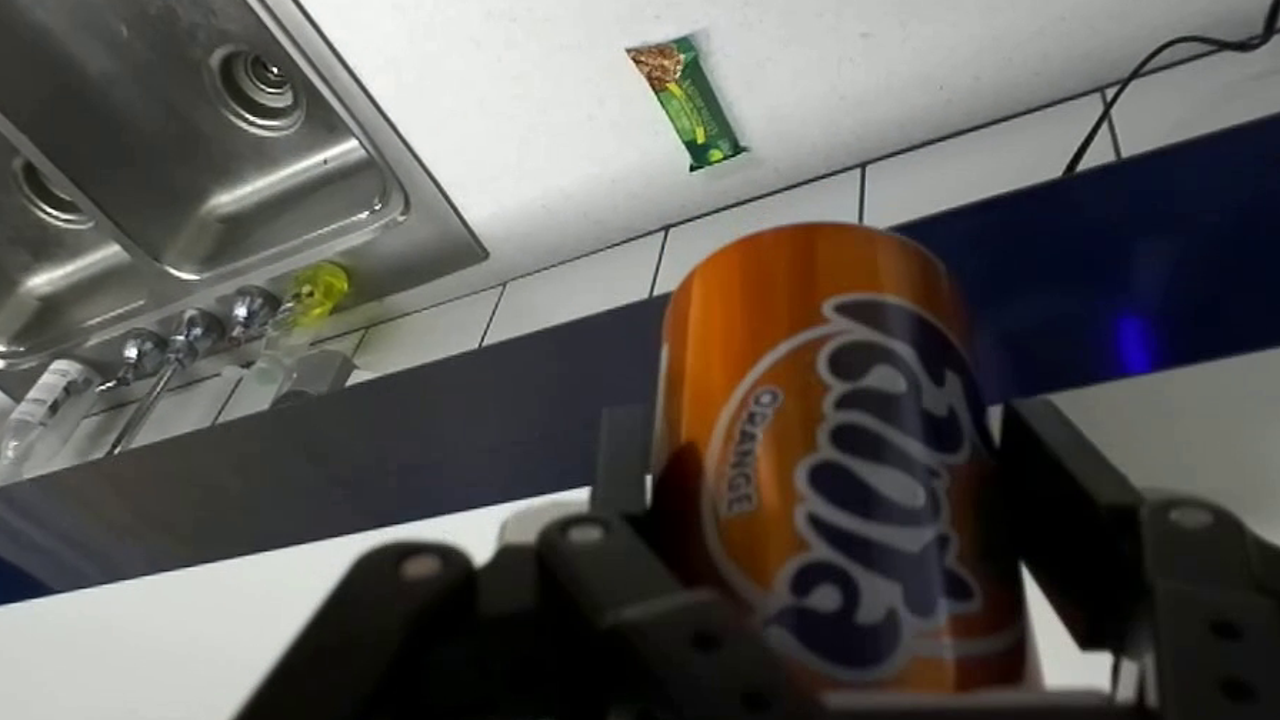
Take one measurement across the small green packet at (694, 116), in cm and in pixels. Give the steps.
True size ≈ 11.8 cm
Edge pixels: (658, 44), (717, 161)
Apparent size = √((717 - 658)² + (161 - 44)²) = 131 px
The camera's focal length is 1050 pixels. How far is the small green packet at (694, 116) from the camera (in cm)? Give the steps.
Distance from the camera = focal length × true size / apparent size = 1050 × 11.8 / 131 = 94.6 cm
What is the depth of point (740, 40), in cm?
85.9
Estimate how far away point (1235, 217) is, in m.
0.224
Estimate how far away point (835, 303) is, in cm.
15.8
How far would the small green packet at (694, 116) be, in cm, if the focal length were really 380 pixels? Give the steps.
Distance from the camera = focal length × true size / apparent size = 380 × 11.8 / 131 = 34.2 cm
